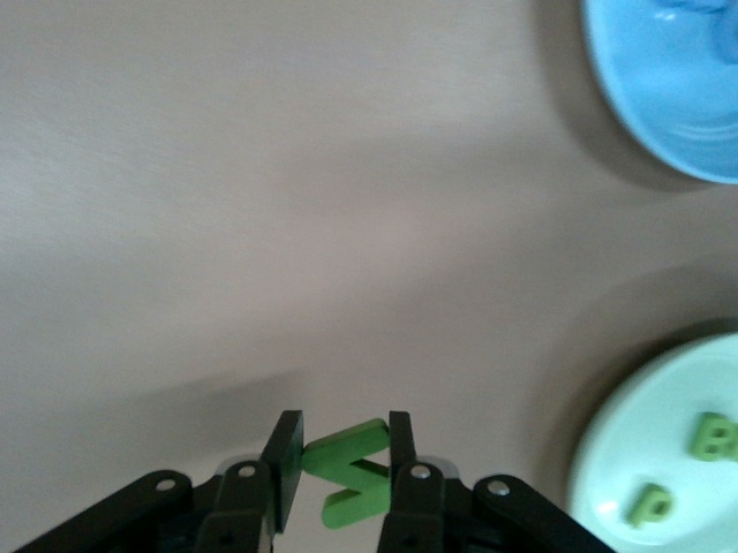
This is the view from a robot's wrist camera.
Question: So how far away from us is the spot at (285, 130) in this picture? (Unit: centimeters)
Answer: Approximately 20.4 centimeters.

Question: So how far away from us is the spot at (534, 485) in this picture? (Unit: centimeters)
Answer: Approximately 27.8 centimeters.

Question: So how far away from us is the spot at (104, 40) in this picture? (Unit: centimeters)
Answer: Approximately 18.3 centimeters.

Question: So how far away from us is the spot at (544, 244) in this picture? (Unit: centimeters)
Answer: Approximately 24.0 centimeters.

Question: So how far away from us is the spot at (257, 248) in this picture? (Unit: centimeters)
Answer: Approximately 21.4 centimeters.

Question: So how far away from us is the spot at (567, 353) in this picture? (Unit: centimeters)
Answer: Approximately 25.9 centimeters.

